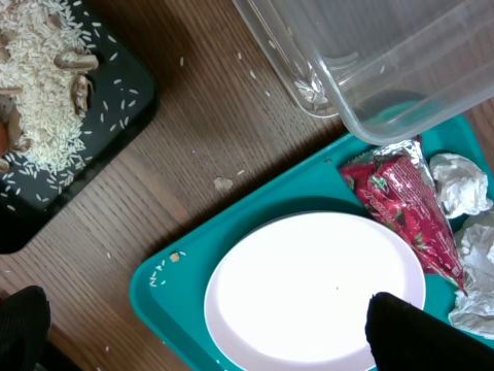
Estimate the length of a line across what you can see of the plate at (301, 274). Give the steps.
Real size ≈ 18.3 cm
Edge pixels: (206, 292), (425, 290)
Apparent size = √((425 − 206)² + (292 − 290)²) = 219 px
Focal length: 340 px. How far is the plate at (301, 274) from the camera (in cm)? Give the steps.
Depth = focal length × real size ÷ apparent size = 340 × 18.3 ÷ 219 = 28.4 cm
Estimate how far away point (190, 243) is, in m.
0.29
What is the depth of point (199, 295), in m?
0.31
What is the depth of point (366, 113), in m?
0.23
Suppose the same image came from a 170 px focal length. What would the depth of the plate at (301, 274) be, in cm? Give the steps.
Depth = focal length × real size ÷ apparent size = 170 × 18.3 ÷ 219 = 14.2 cm
